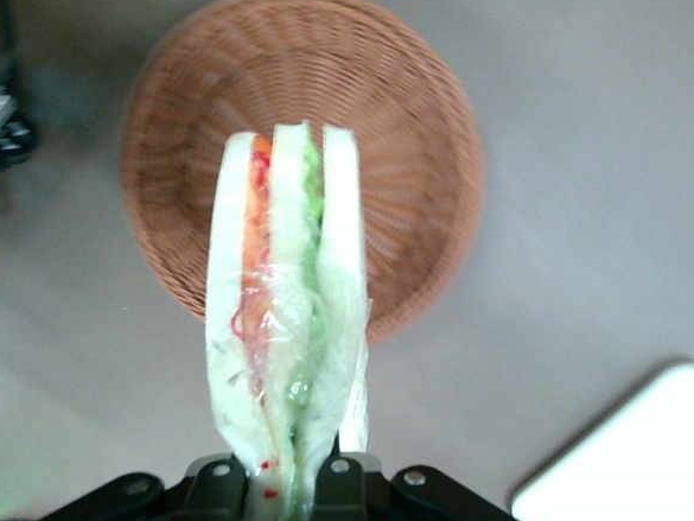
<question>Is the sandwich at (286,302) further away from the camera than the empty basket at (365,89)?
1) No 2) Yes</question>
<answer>1</answer>
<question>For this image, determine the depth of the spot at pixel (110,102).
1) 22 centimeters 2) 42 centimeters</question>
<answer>2</answer>
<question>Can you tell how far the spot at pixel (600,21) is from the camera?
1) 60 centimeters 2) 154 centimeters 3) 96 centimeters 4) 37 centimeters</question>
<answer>4</answer>
